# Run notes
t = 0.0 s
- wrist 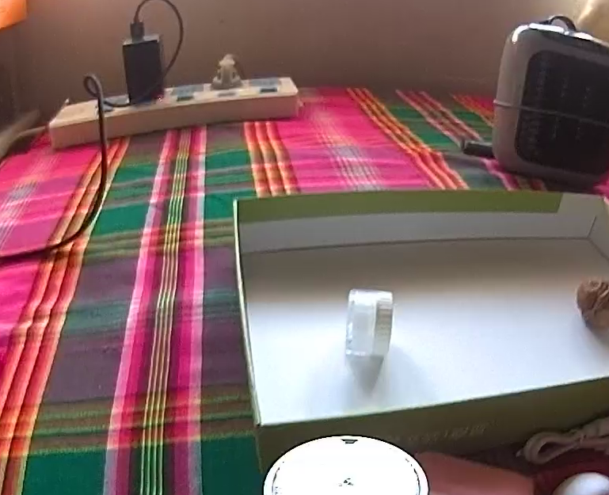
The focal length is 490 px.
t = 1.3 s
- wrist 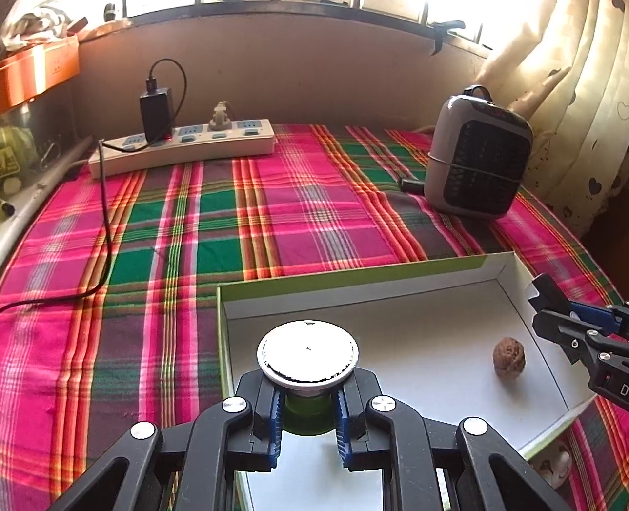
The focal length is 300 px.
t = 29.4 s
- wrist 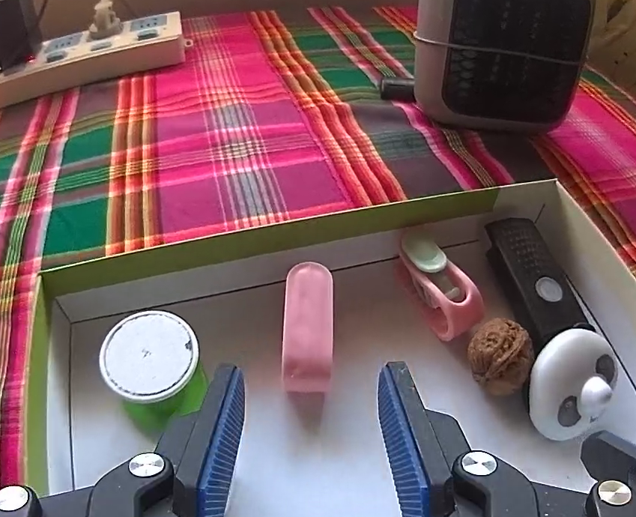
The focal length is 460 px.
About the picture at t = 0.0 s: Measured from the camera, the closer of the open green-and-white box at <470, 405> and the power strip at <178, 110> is the open green-and-white box.
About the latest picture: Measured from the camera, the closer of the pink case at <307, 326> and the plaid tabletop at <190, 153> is the pink case.
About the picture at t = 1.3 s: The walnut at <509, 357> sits 6.3 in from the camera.
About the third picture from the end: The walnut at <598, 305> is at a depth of 8.4 in.
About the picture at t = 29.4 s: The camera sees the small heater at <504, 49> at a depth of 9.6 in.
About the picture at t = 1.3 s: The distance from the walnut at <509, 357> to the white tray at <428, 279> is 3.3 in.
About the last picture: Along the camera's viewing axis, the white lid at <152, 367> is 5.4 in out.
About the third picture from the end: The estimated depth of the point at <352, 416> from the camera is 5.4 in.
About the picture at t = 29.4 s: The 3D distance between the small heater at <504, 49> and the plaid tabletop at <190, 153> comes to 7.9 in.
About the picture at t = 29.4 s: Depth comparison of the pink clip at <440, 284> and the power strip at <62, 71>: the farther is the power strip.
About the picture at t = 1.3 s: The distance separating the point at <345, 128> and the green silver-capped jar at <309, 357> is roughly 18.2 in.
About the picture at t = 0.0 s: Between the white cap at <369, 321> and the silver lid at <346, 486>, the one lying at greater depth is the white cap.
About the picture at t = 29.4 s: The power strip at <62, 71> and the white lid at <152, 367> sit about 11.9 in from each other.
